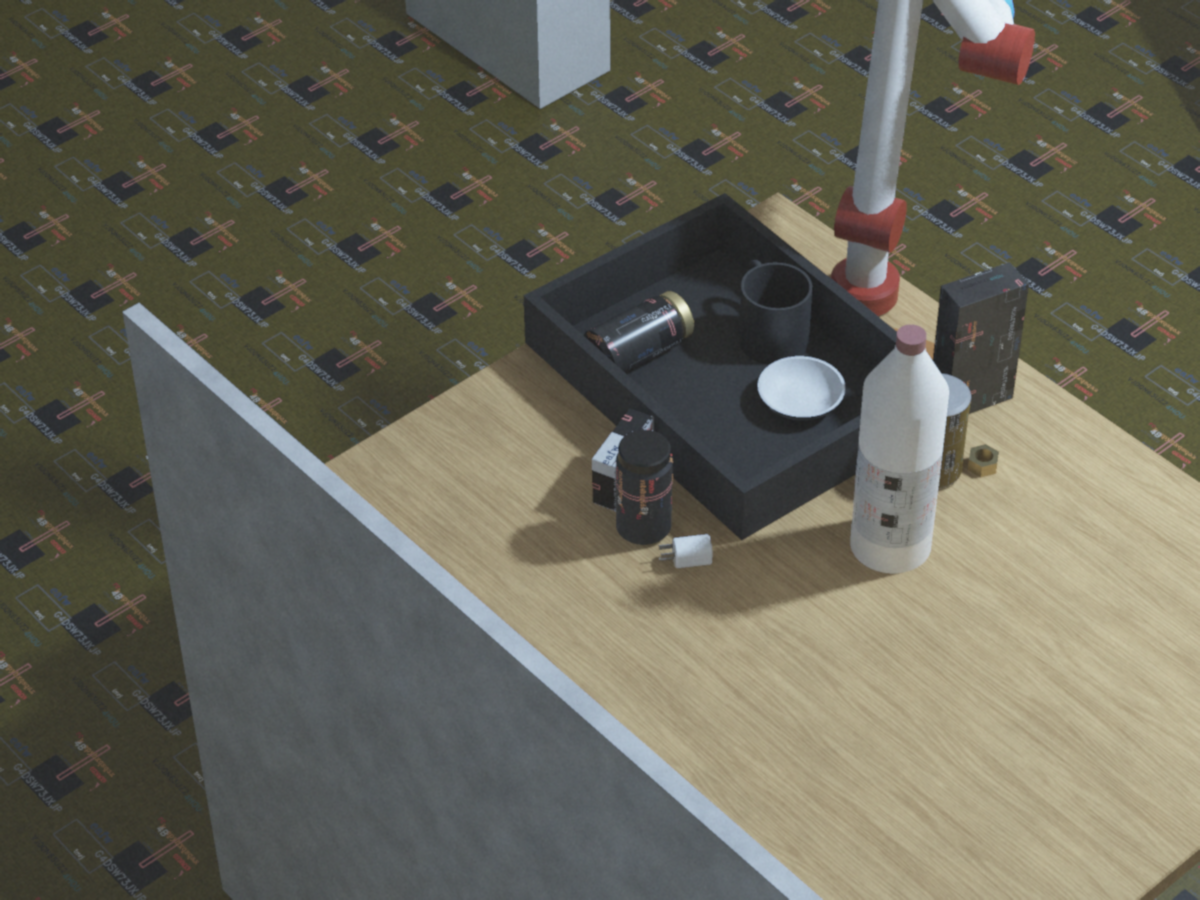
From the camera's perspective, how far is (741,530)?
9.894ft

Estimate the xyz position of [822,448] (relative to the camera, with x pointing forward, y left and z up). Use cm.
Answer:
(302.0, -24.3, 0.2)

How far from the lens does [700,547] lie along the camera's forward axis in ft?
9.777

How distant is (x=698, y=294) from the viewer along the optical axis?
330.4 cm

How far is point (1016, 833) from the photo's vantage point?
274.6 centimetres

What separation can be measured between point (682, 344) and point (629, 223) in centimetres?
114.0

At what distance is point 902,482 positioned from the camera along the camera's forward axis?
289.1 cm

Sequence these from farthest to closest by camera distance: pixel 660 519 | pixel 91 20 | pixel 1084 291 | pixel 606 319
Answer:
pixel 91 20, pixel 1084 291, pixel 606 319, pixel 660 519

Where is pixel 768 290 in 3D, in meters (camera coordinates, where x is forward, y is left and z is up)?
(3.239, -0.197, 0.186)

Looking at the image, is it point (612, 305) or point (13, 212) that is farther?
point (13, 212)

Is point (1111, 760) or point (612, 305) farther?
point (612, 305)

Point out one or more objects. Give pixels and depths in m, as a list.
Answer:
- box [982, 332]: 3.073 m
- bowl [801, 388]: 3.184 m

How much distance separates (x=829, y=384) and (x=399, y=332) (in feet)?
3.802

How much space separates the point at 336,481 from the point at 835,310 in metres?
0.824

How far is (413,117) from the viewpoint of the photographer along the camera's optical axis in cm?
454.8

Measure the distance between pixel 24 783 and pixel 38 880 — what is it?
15.8 centimetres

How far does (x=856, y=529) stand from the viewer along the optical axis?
298.2 centimetres

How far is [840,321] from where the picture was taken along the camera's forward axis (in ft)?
10.545
